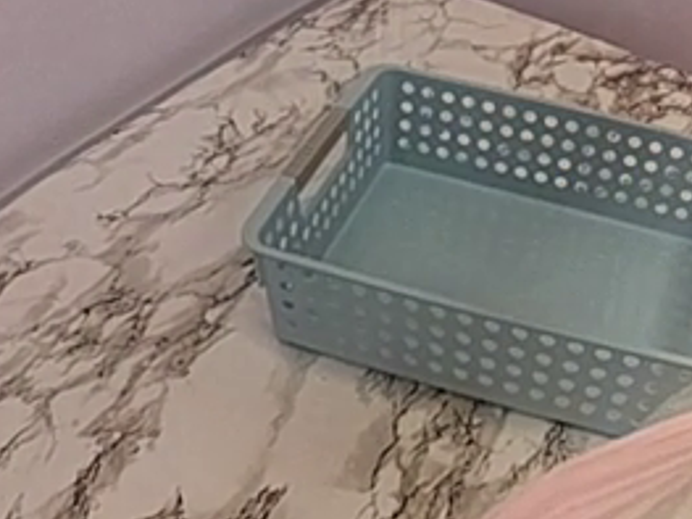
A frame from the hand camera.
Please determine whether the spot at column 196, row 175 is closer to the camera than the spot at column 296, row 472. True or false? False
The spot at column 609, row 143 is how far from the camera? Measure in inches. 23.1 inches or so.
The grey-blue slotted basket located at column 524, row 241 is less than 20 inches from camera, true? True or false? False
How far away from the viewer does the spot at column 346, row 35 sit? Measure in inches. Approximately 32.2 inches.
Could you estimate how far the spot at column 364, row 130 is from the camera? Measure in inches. About 24.1 inches.
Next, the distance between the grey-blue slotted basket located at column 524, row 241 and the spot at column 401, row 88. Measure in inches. My estimate is 5.5 inches.
